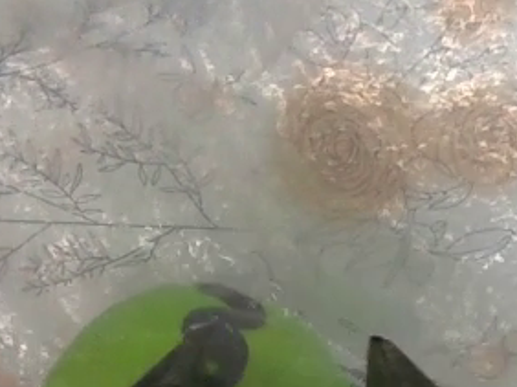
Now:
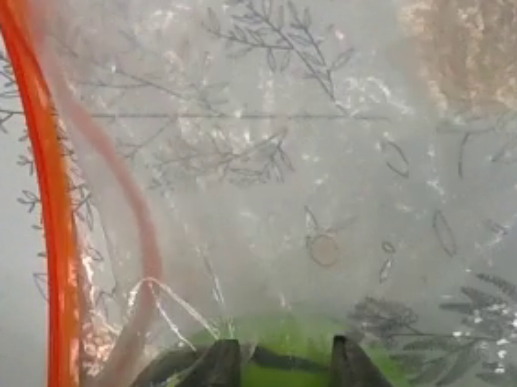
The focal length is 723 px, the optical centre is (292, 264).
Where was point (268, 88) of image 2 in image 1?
[141, 200]
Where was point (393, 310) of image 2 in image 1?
out of view
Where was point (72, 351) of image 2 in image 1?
out of view
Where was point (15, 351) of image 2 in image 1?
out of view
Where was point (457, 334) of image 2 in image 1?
out of view
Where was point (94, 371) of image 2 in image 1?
out of view
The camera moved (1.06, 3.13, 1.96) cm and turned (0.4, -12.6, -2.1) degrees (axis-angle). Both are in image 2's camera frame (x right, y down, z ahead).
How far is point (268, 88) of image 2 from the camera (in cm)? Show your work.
In image 1: (141, 200)
Lens distortion: small
With the camera's turn undone = (141, 200) rotated by (-0.4, 12.6, 2.1) degrees = (304, 204)
Parallax in y = 204 − 88 = 116 px
Pixels from centre = 204 − 264 = -60 px
Depth = (focal length × move down − pixels from centre × move ahead) ÷ parallax = (723 × 3.13 − (-60) × 1.96) ÷ 116 = (2262.99 − (-117.6)) ÷ 116 = 2380.59 ÷ 116 = 20.5 cm
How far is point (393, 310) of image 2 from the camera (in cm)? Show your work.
In image 1: out of view, so can't triangulate
Depth by eye ≈ 20.7 cm
